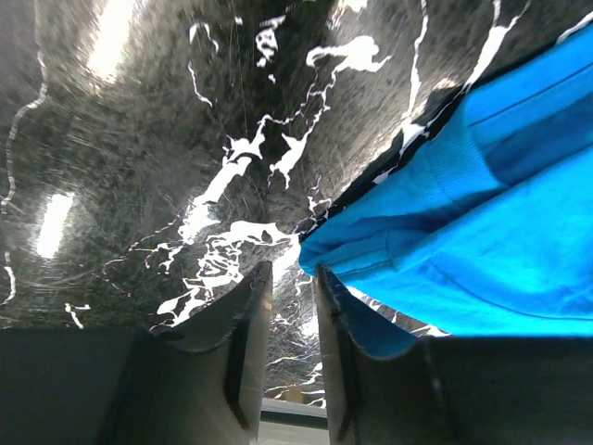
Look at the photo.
Verify: TCP axis passes within 4.7 cm of the blue cloth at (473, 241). True or false?
Answer: False
Find the depth of the blue cloth.
Answer: Close to 14.5 cm.
